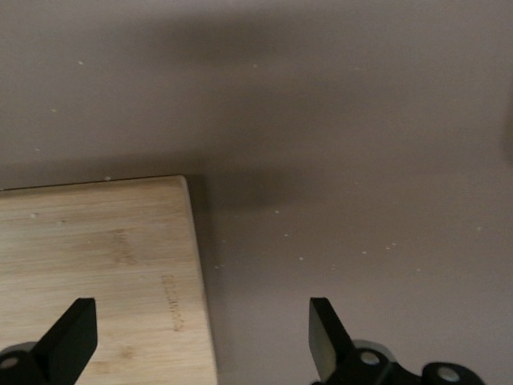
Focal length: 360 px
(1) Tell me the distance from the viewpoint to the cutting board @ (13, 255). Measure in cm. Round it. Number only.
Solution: 29
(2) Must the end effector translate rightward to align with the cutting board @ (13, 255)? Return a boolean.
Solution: False
